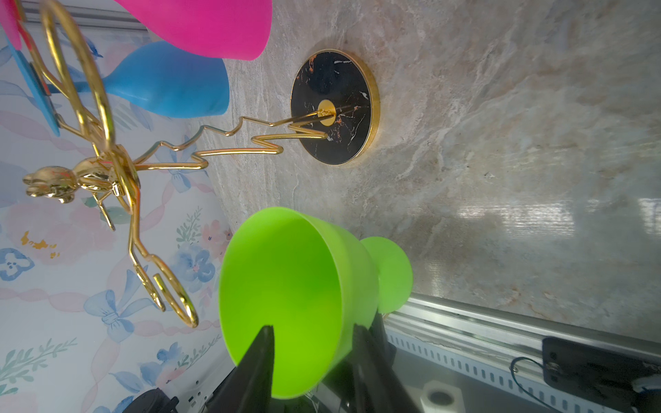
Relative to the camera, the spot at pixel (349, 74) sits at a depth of 0.309 m.
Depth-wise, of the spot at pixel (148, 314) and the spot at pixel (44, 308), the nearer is the spot at pixel (44, 308).
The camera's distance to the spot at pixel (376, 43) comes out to 0.294 m.
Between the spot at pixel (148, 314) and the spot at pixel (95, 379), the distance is 0.163 m.
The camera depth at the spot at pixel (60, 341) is 0.536 m.
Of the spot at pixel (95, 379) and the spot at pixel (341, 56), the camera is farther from the spot at pixel (95, 379).
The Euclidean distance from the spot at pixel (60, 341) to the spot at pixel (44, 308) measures 0.081 m.
